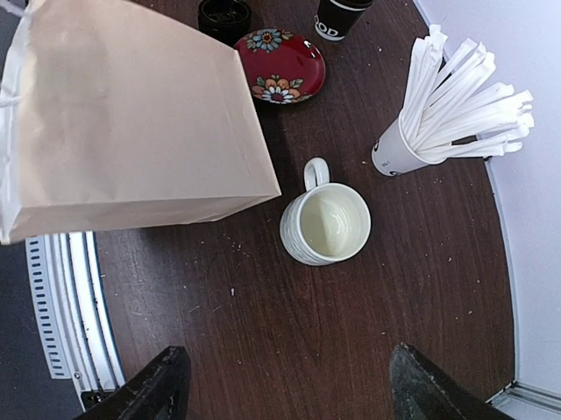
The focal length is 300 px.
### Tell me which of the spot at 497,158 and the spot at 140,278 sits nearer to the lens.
The spot at 140,278.

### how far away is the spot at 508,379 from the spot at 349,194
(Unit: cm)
56.2 cm.

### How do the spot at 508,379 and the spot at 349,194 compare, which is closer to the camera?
The spot at 349,194.

